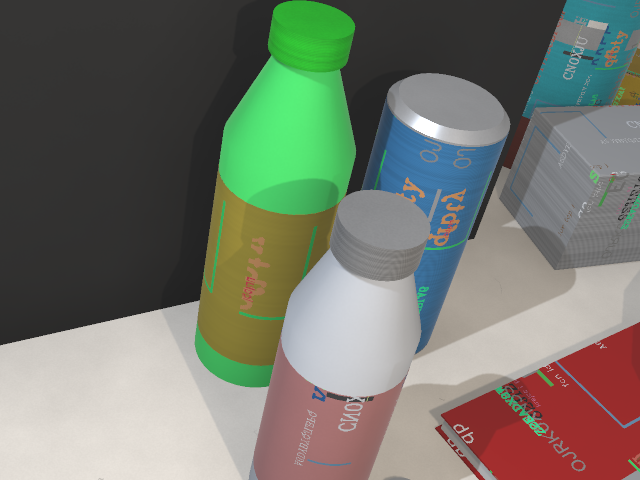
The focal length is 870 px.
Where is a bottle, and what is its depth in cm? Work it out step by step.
Position in the image: (345, 345)
Edges: (283, 327), (412, 358)
Span in the image = √((412 - 283)² + (358 - 327)²) = 133 px
Actual span ≈ 4.5 cm
Depth = focal length × actual span / span in the image = 870 × 4.5 / 133 = 29.4 cm
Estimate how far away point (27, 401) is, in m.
0.369
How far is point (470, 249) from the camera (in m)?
0.510
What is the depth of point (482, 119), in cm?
35.4
